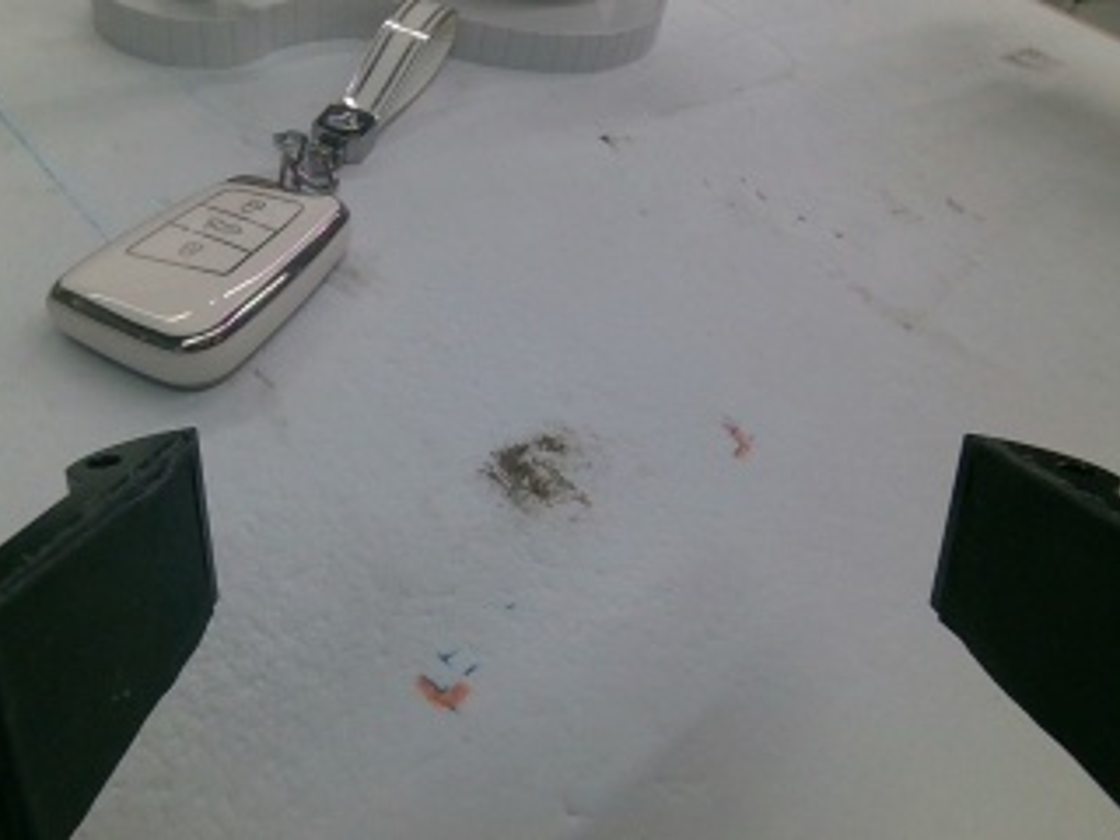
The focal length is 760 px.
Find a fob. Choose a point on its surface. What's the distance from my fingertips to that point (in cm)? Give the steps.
Where the fingertips would meet: at (562, 470), depth ≈ 11.4 cm
Fob: at (173, 302), depth ≈ 16.0 cm
Forward = object depth - fingertip depth = 16.0 - 11.4 = 4.6 cm
Right of the fingertips ≈ -7.8 cm
Down from the fingertips ≈ -3.2 cm
Total distance = √(forward² + right² + down²) = √(4.6² + (-7.8)² + (-3.2)²) = 9.6 cm
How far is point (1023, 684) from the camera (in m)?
0.081
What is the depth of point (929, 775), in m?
0.145
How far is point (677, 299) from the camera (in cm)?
22.4
